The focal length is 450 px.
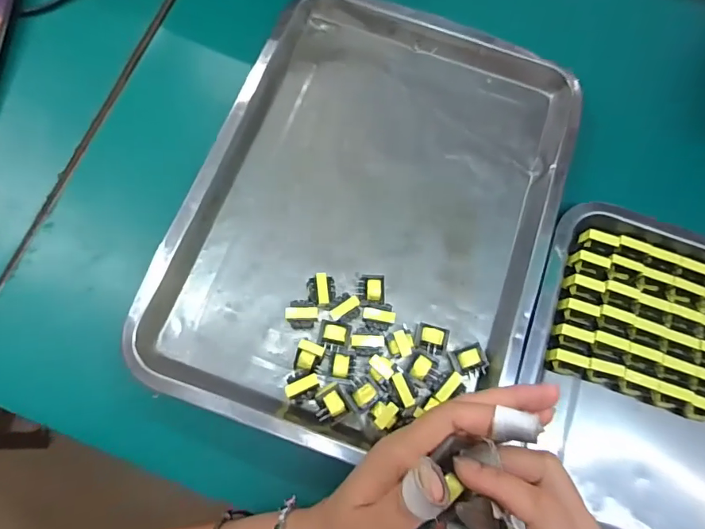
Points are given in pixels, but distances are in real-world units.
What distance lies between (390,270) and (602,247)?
0.566 ft

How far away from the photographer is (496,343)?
34.6 cm

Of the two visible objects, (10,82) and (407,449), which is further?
(10,82)

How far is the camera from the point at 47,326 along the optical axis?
1.159 ft

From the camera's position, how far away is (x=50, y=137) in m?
0.42

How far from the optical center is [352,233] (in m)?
0.38

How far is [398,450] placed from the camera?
0.762ft

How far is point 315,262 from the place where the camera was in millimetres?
371

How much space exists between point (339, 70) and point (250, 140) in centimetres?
10.7

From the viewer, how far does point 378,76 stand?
406mm

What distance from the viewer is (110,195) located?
0.39 meters

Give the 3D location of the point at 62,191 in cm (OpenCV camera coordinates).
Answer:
(-24.7, -6.2, 37.6)

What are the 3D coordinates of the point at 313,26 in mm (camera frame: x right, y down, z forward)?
(-37, -230, 426)

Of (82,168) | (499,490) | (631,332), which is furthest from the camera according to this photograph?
(82,168)

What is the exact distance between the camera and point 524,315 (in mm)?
341

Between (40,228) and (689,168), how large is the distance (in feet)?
2.95

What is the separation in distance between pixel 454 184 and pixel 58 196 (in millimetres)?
339

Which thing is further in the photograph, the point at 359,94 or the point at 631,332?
the point at 359,94

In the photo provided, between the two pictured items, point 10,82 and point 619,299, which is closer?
point 619,299

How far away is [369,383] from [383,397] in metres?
0.01

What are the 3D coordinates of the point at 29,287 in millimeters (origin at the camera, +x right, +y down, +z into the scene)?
(-260, 18, 357)

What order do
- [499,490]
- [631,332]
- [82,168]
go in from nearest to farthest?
[499,490]
[631,332]
[82,168]

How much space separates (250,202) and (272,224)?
2.6 cm
